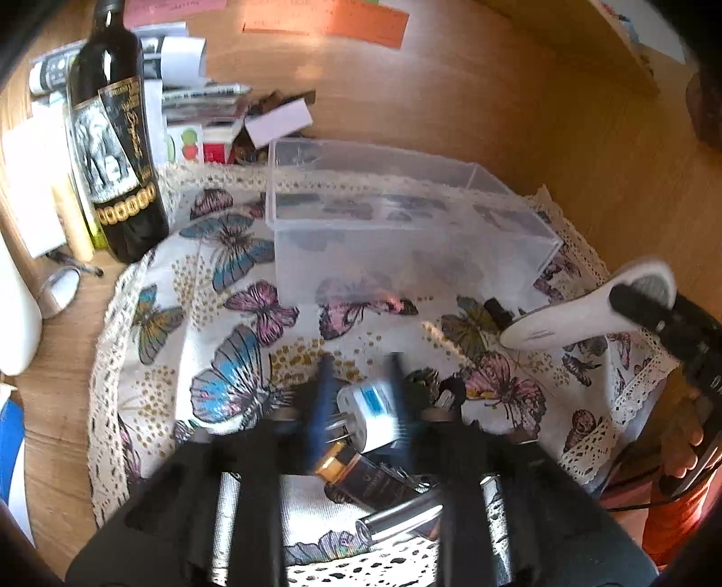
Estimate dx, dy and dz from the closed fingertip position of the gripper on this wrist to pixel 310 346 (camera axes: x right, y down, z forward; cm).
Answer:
(-3.3, 0.0, 4.5)

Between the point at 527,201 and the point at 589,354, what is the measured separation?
1.047ft

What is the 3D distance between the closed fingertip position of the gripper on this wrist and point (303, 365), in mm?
51

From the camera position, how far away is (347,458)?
0.124m

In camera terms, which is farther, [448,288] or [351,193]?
[351,193]

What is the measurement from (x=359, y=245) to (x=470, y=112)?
374mm

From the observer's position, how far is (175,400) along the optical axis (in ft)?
0.413

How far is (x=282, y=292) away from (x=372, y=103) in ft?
1.015

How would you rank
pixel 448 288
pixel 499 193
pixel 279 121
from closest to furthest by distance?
pixel 448 288 < pixel 279 121 < pixel 499 193

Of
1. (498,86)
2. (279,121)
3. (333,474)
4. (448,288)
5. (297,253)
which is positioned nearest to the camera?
(333,474)

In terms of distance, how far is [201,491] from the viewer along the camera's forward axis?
47mm

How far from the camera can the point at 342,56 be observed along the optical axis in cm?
26.3

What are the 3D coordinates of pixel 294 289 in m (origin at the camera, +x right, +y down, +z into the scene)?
(-0.045, -0.002, 0.182)

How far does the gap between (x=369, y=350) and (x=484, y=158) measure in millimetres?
438

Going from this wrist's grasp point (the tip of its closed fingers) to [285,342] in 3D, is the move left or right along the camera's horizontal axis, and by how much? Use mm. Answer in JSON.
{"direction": "left", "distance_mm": 49}

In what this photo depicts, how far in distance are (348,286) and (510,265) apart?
0.149 meters

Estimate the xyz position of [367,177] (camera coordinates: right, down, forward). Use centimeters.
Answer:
(0.8, -14.4, 32.9)

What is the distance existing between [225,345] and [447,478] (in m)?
0.153

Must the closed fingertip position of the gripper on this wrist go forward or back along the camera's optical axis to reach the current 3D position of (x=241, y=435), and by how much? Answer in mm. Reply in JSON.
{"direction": "back", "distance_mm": 62}

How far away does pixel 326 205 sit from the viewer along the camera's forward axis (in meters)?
0.297

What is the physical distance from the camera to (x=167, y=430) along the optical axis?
4.43 inches

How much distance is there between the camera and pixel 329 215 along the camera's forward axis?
284 mm

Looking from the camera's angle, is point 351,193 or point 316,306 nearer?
point 316,306

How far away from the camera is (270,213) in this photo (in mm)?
142

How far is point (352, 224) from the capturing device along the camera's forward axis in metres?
0.152

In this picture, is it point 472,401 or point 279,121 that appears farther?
point 279,121

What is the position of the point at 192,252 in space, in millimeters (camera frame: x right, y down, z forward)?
(-143, -34, 202)
